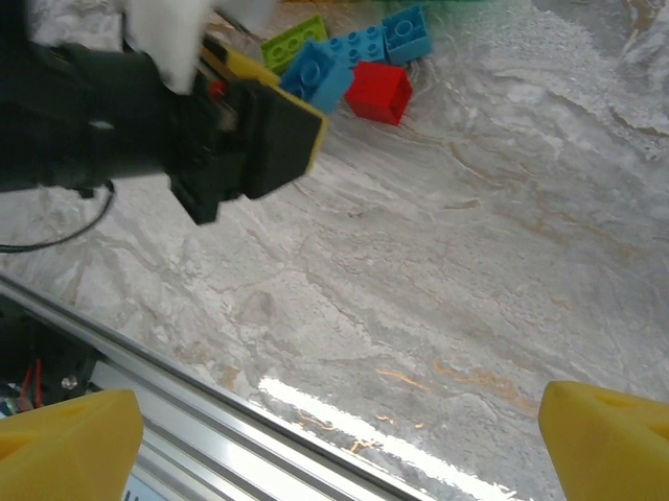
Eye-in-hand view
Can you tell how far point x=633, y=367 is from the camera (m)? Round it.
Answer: 0.24
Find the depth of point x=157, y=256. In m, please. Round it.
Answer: 0.39
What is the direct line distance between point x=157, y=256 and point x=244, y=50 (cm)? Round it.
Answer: 22
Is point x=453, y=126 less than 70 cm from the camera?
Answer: yes
